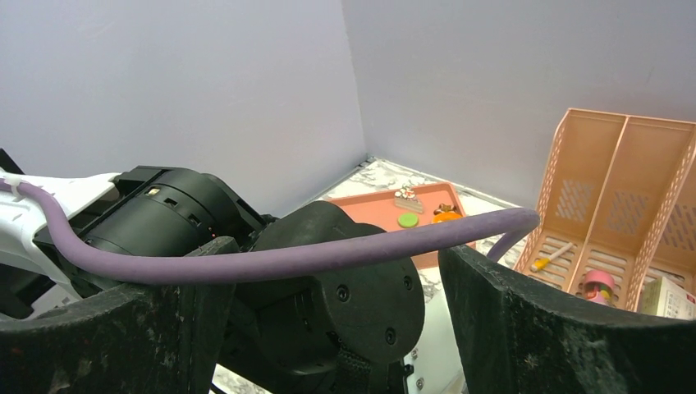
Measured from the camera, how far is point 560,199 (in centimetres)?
66.8

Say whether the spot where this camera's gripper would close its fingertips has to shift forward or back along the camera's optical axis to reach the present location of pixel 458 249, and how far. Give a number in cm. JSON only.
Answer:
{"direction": "back", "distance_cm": 2.4}

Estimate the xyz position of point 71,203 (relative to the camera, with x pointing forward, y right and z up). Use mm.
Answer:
(193, -153, -2)

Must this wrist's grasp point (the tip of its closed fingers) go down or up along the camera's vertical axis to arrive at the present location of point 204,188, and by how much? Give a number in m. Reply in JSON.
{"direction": "up", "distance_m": 0.025}

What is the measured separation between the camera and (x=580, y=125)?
57.3cm

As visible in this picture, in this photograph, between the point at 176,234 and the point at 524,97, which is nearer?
the point at 176,234

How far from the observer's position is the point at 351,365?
134mm

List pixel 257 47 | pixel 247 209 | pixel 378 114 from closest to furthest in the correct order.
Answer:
pixel 247 209
pixel 257 47
pixel 378 114

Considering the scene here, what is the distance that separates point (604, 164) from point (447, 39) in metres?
0.379

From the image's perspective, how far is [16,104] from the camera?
0.534m

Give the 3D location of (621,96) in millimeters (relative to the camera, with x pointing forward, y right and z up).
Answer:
(567, 438, 166)

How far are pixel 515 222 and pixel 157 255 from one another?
148mm

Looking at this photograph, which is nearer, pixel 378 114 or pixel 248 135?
pixel 248 135

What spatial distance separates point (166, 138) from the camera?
2.297ft

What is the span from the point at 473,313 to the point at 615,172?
0.625 metres

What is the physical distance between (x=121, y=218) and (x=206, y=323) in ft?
0.291

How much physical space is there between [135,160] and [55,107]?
145 millimetres

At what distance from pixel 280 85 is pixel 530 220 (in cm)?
80.8

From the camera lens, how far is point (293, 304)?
0.462 ft

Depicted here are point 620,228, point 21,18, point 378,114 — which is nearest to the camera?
point 21,18

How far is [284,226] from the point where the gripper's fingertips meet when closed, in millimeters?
24

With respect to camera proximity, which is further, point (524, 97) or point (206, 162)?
point (206, 162)

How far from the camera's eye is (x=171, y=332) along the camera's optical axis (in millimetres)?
94

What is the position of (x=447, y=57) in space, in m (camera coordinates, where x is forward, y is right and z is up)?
(0.753, 0.208, 0.300)

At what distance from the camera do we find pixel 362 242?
0.322 feet

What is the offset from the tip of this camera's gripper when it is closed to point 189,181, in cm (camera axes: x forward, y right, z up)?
(4.1, -8.1, 2.8)

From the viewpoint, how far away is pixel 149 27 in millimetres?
618
